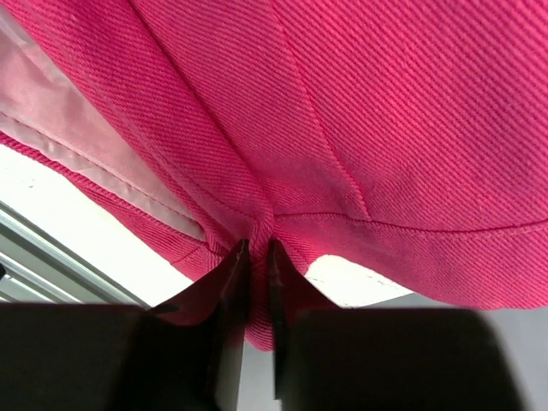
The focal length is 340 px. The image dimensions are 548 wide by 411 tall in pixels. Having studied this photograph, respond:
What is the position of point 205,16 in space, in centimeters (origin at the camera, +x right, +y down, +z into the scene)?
(-2.0, -5.5, 9.5)

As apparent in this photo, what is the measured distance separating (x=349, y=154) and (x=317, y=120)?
1.5cm

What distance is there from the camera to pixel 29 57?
120 mm

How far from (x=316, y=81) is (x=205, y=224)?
85mm

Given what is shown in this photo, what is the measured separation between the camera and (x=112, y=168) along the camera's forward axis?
14.3cm

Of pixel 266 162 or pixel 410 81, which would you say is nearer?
pixel 410 81

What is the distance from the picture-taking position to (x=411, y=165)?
100 millimetres

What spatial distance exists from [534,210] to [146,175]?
0.467 feet

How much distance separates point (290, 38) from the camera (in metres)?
0.09

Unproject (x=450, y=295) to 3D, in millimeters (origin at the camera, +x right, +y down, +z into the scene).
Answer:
(68, 33, 129)

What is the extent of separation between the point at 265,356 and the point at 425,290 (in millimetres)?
181

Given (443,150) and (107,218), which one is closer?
(443,150)

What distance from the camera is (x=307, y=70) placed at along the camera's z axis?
3.71 inches

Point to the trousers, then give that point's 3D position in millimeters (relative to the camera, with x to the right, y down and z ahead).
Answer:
[385,103], at (31, -29, 92)

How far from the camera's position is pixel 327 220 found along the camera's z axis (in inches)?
5.43

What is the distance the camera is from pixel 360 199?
120 millimetres

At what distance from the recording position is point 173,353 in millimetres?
48

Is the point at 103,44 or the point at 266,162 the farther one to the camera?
the point at 266,162
